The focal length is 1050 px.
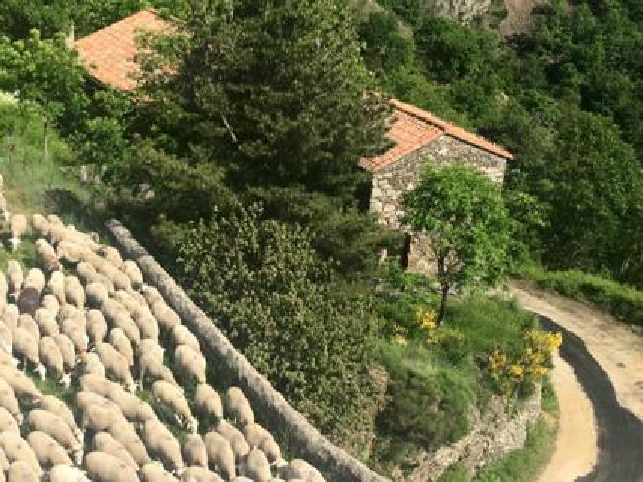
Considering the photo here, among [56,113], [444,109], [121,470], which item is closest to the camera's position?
[121,470]

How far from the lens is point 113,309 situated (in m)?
23.2

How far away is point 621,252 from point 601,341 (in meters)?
13.2

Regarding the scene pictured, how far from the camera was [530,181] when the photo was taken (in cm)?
5440

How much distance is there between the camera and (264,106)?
26202mm

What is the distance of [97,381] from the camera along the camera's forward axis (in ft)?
67.9

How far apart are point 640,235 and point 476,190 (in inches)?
853

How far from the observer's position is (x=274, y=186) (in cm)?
2612

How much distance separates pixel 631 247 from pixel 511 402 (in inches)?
890

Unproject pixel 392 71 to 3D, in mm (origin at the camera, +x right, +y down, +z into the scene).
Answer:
(5124, -12263, 75768)

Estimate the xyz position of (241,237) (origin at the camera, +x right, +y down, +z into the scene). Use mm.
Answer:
(-1884, -89, 24753)

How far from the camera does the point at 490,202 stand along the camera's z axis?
94.9ft

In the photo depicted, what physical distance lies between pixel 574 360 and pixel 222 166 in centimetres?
1467

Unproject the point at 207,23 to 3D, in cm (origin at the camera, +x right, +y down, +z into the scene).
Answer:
(-304, -578, 2783)

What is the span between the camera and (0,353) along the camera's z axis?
20936 millimetres

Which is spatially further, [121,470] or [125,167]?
[125,167]

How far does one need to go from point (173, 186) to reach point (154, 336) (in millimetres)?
4345

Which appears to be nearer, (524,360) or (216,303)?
(216,303)

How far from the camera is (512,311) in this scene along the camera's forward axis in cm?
3192

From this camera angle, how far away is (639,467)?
1119 inches

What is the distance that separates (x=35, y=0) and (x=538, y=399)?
23.5 metres

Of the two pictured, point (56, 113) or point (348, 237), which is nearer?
point (348, 237)

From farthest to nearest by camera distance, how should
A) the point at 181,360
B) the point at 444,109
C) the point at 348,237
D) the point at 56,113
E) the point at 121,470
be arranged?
the point at 444,109 → the point at 56,113 → the point at 348,237 → the point at 181,360 → the point at 121,470
